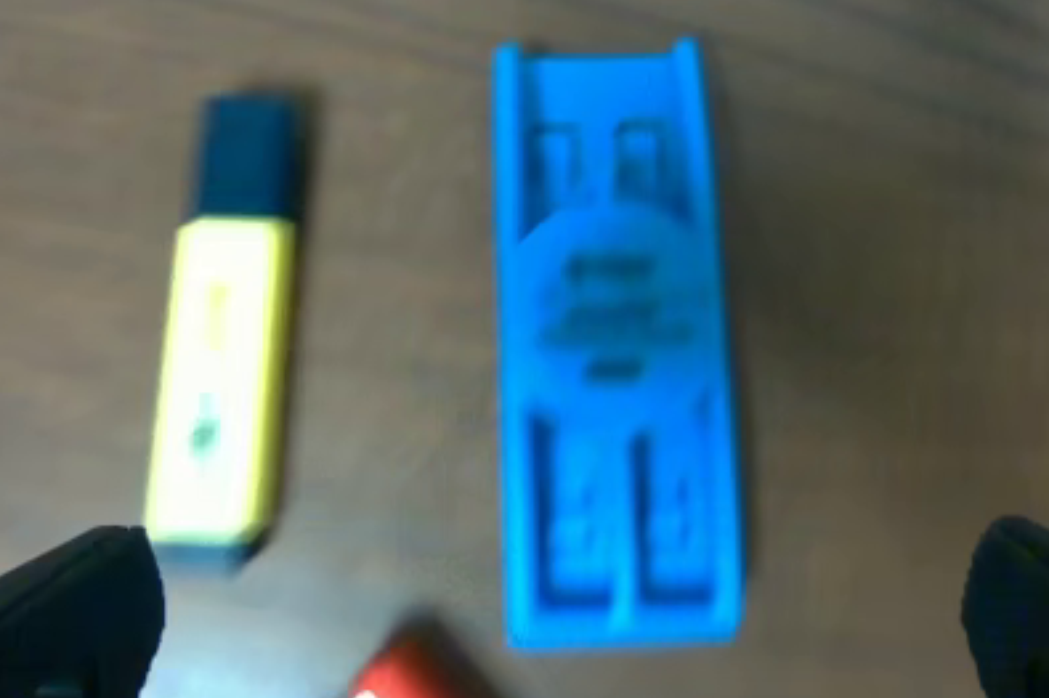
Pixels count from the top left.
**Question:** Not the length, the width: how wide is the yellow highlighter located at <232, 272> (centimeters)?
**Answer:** 2.8

